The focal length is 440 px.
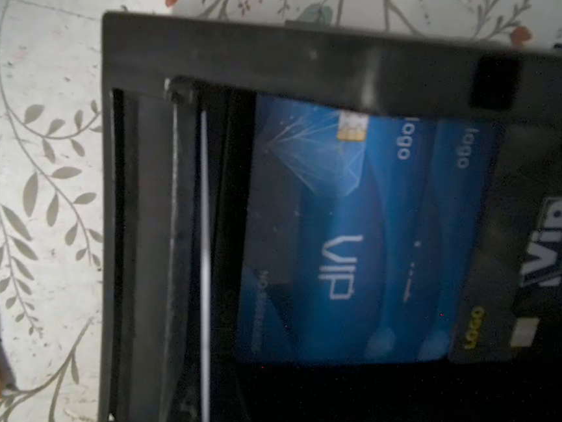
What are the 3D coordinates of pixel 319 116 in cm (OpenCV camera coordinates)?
(1.0, -2.4, 11.7)

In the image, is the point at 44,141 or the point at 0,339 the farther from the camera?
the point at 0,339

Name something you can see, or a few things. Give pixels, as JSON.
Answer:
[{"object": "black bin", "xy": [349, 64]}]

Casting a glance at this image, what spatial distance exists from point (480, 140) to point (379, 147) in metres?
0.032

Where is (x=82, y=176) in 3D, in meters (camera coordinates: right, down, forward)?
(-0.061, -0.010, 0.126)

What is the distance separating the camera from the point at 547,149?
142 millimetres

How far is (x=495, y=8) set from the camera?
0.141m

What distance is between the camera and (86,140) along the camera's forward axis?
4.78 inches

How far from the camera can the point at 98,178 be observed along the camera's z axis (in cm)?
12.7

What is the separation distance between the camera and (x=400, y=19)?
134mm

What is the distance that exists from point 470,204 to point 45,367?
0.483 feet

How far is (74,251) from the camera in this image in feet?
0.441

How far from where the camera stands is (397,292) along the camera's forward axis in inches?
5.82

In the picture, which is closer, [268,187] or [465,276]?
[268,187]

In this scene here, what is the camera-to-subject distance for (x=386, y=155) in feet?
0.417

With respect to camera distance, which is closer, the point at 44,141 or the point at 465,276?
the point at 44,141

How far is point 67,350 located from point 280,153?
9.8cm

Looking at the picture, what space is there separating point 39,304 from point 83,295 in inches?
0.56
